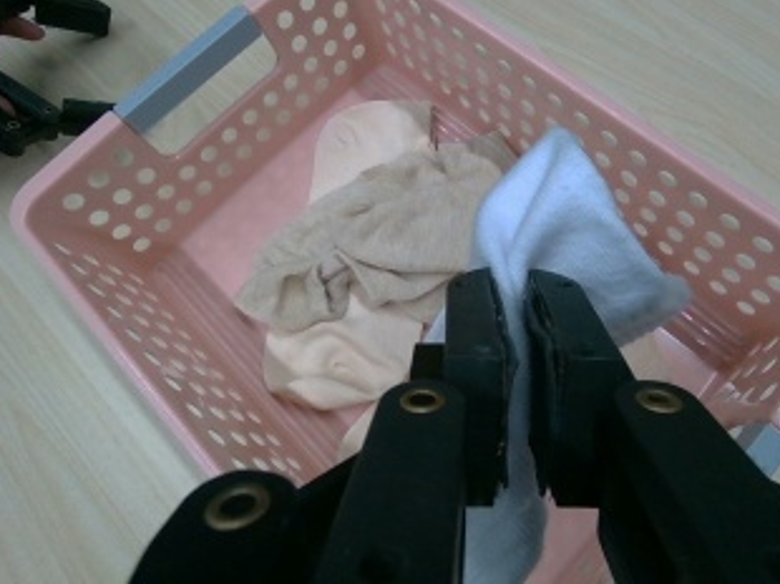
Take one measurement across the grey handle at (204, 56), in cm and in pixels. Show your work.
Actual size ≈ 7.7 cm
Edges: (129, 121), (253, 15)
Size in the image = sqrt((253 - 129)^2 + (121 - 15)^2) = 163 px
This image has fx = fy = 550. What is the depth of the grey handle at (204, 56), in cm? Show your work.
Distance = focal length * actual size / size in the image = 550 * 7.7 / 163 = 26.0 cm
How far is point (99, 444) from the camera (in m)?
0.284
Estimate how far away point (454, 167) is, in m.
0.288
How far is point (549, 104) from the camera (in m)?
0.248
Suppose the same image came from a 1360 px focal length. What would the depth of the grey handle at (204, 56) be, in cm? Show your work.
Distance = focal length * actual size / size in the image = 1360 * 7.7 / 163 = 64.2 cm
